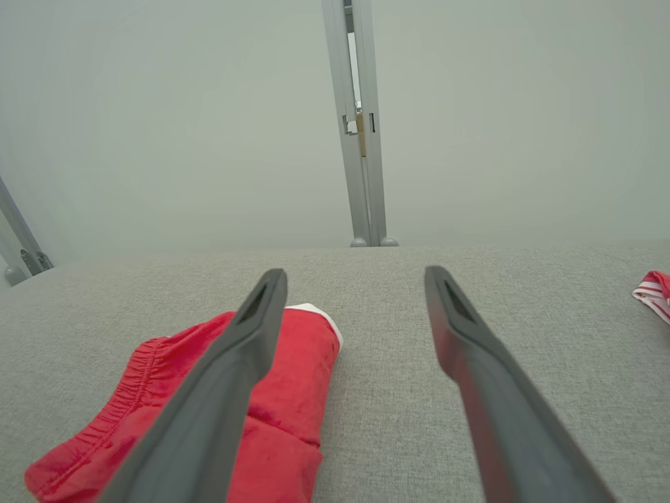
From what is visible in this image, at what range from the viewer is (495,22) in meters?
0.538

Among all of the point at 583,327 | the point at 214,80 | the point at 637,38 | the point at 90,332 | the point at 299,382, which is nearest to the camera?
the point at 299,382

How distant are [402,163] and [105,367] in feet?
1.891

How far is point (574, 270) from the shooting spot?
34.6cm

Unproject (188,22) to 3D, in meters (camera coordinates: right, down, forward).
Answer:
(-0.277, -0.435, 0.642)

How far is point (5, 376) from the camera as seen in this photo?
1.042ft

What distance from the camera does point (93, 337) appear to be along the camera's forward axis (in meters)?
0.350

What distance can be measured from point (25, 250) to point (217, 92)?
2.590 feet

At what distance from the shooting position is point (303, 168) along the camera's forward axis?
731 millimetres

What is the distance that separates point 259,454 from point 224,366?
0.415ft

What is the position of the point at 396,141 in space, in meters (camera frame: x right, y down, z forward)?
(0.118, -0.213, 0.663)

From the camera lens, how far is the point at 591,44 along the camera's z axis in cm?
52.0

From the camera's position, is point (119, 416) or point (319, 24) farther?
point (319, 24)

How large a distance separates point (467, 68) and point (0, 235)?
1.206 metres

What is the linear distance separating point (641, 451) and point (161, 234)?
3.176ft

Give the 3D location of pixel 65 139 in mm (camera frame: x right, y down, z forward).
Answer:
(-659, -274, 833)

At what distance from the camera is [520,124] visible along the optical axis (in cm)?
59.8

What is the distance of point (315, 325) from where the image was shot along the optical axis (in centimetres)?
24.4

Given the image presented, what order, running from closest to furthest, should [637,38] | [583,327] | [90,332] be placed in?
1. [583,327]
2. [90,332]
3. [637,38]

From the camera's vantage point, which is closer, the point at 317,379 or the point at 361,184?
the point at 317,379

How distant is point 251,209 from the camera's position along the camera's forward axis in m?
0.808

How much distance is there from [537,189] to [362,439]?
0.610 metres
